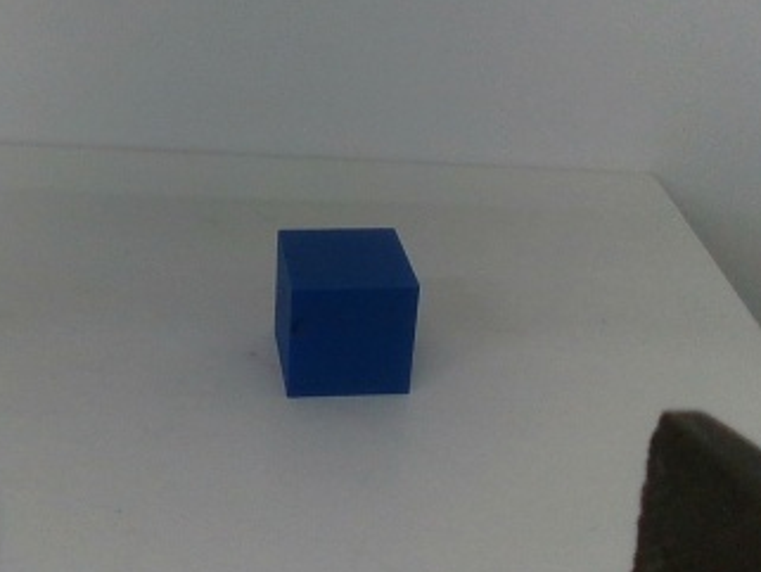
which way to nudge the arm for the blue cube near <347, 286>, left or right right
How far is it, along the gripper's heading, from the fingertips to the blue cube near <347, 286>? around 274 millimeters
